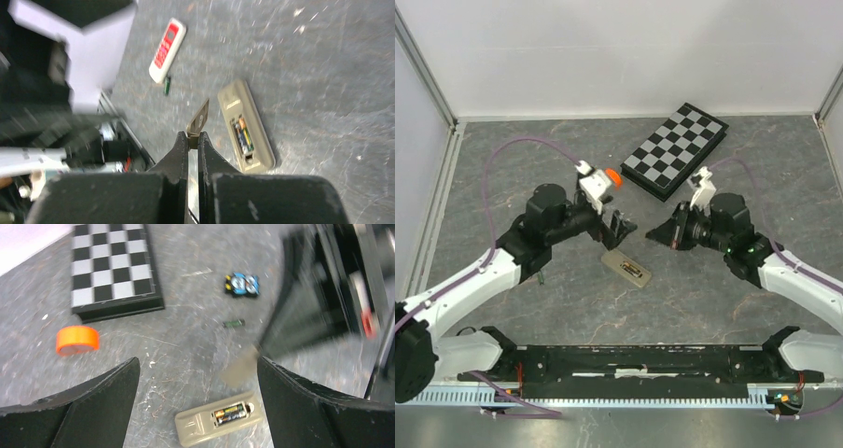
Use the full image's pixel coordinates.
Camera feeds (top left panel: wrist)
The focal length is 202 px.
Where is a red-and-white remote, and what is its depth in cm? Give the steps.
Position in the image: (168, 49)
Endpoints: (154, 81), (180, 21)
Size in the image = sqrt((180 - 154)**2 + (81 - 21)**2) = 65 px
Real size ~ 13.8 cm
Depth = focal length * real size / size in the image = 202 * 13.8 / 65 = 42.9 cm
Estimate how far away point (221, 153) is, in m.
0.321
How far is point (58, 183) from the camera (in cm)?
3.3
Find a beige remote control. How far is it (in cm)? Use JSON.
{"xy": [246, 126], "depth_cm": 26.9}
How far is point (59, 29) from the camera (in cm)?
57.3
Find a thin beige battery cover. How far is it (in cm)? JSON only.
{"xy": [198, 119], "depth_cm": 16.0}
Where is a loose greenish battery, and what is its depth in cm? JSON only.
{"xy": [166, 85], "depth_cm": 43.7}
